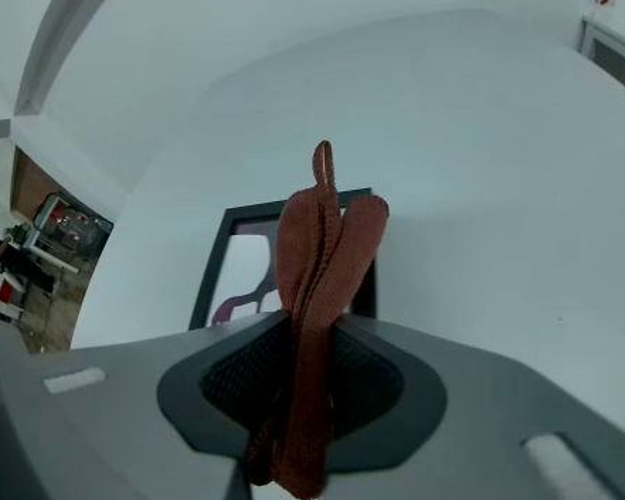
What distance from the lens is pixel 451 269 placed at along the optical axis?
12.4cm

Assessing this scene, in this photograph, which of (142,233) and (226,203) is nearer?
(226,203)

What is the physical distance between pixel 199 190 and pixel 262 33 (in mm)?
708

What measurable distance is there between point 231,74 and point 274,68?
32.8 cm

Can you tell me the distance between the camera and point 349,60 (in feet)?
0.999

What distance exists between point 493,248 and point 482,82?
0.241 m

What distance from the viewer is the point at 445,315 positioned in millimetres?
117

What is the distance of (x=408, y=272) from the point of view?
0.134 m

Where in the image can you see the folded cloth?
[313,265]

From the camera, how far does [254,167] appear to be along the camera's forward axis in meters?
0.228

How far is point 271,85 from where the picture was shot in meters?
0.351

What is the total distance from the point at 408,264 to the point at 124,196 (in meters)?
2.109

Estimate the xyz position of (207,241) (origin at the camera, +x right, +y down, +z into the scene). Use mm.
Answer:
(-107, -6, 208)

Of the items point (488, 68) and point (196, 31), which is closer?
point (488, 68)

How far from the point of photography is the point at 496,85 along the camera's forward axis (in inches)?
6.65

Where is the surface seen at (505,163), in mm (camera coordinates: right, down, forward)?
(164, -65, 134)

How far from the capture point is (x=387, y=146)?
0.595 ft

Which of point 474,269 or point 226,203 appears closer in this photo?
point 474,269
